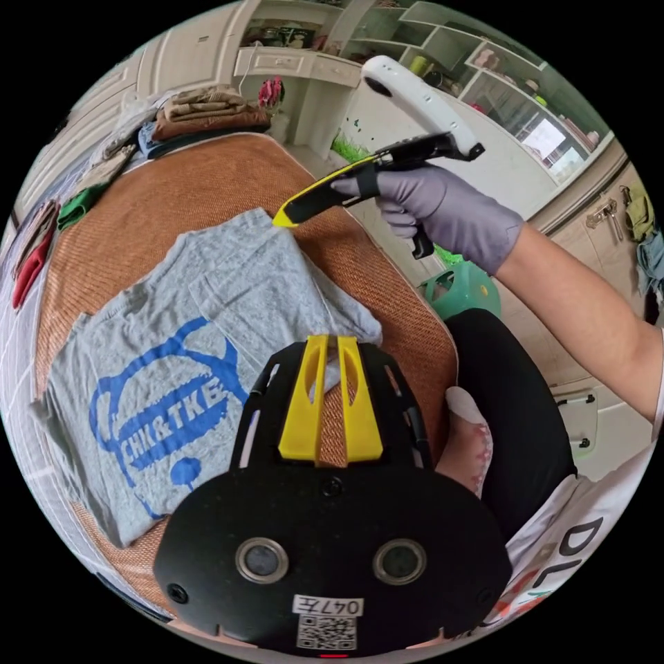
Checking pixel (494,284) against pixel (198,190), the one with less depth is pixel (198,190).
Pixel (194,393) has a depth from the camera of 26.8cm.
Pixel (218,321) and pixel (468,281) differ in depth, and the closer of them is pixel (218,321).
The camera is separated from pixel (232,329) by 32.4cm.
